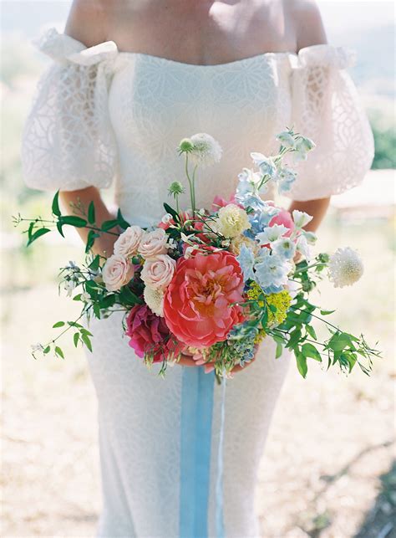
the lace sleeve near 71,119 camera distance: 1.68 m.
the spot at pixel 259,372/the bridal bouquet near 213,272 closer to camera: The bridal bouquet near 213,272.
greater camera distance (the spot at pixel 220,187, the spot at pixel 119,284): The spot at pixel 220,187.
